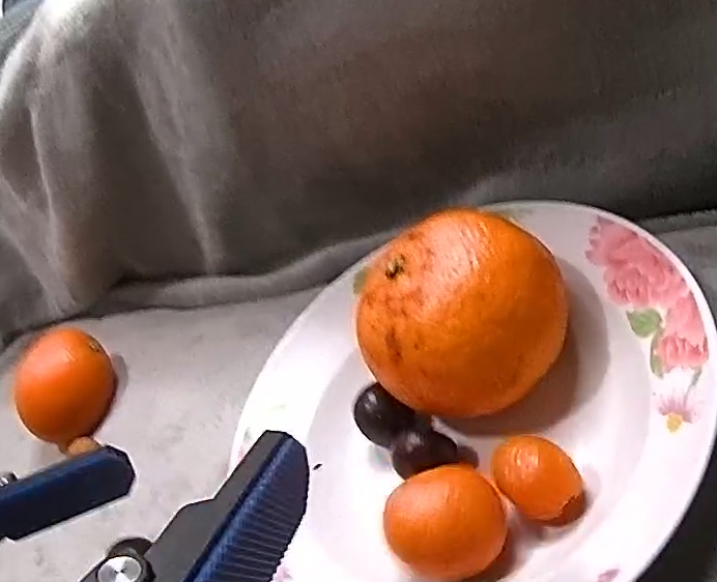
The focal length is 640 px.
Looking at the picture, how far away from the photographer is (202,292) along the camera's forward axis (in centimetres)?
40.0

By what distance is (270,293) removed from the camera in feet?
1.198

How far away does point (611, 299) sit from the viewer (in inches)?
8.09

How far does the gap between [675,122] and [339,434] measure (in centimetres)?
17.6

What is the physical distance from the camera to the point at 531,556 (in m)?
0.171

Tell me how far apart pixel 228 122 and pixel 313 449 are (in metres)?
0.144

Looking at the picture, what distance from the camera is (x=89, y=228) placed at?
380mm

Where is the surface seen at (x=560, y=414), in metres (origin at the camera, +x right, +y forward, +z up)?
(0.067, 0.206, -0.043)

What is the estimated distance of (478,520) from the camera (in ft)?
0.551

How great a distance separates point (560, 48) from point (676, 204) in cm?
8.4

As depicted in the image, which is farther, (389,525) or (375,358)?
(375,358)

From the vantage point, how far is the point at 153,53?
0.890 ft

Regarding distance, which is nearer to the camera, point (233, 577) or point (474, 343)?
point (233, 577)

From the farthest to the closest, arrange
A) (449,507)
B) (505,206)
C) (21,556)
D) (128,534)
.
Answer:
(21,556) > (128,534) > (505,206) > (449,507)

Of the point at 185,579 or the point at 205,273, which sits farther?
the point at 205,273

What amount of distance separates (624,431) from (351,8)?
0.175 meters

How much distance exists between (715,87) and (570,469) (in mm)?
142

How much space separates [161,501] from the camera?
0.973 ft

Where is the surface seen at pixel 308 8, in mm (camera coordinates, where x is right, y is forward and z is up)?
(-23, 225, 105)

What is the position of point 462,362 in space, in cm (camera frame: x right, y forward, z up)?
(3.1, 18.9, -2.2)

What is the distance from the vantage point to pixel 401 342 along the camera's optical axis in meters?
0.197

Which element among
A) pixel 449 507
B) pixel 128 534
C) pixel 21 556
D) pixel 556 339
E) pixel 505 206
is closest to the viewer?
pixel 449 507

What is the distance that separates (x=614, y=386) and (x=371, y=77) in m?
0.147
